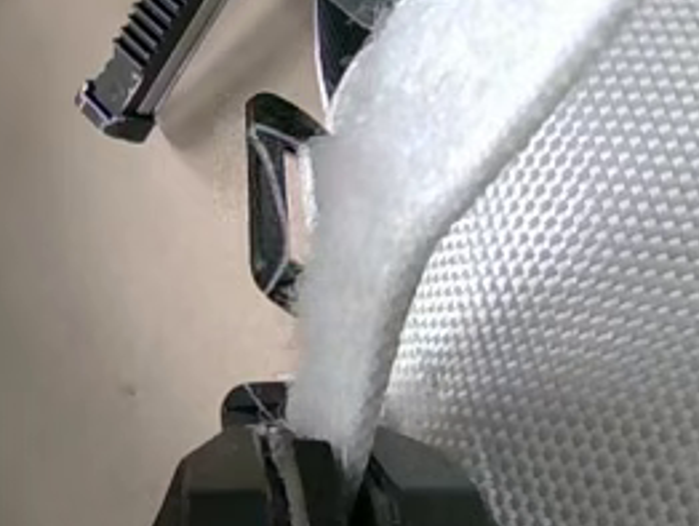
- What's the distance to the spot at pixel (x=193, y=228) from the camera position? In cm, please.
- Roughly 19 cm.
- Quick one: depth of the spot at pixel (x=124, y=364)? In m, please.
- It's about 0.19 m away.
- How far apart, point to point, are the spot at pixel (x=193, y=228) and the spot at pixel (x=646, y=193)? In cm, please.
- Best guess: 10 cm.
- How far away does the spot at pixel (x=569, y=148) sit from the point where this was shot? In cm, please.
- 11 cm, roughly.
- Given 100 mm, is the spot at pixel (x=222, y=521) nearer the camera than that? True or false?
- true
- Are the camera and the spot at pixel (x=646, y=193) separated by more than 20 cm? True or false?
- false
